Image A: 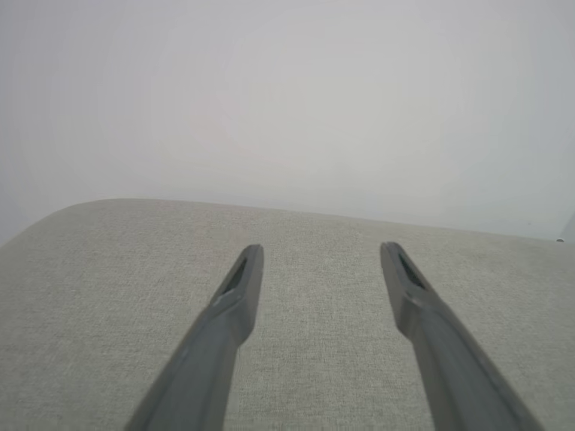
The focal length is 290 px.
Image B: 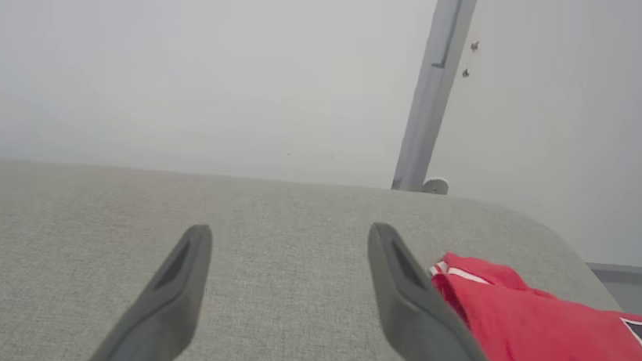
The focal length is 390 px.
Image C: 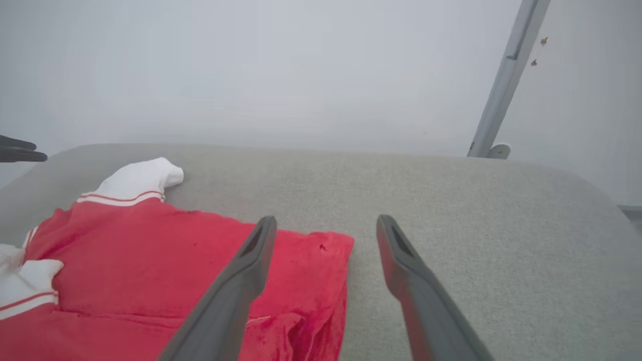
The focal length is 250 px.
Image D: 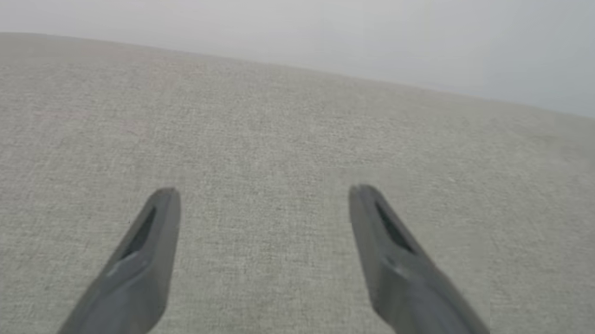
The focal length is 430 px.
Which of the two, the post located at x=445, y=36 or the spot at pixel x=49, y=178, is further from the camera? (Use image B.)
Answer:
The post located at x=445, y=36.
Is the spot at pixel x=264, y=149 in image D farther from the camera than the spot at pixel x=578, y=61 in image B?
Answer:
No.
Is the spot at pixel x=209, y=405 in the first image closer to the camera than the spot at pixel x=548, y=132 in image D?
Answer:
Yes.
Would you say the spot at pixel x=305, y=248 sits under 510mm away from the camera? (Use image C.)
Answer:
Yes.
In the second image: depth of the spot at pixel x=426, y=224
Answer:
401mm.
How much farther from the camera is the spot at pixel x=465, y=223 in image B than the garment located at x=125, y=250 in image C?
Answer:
132mm.
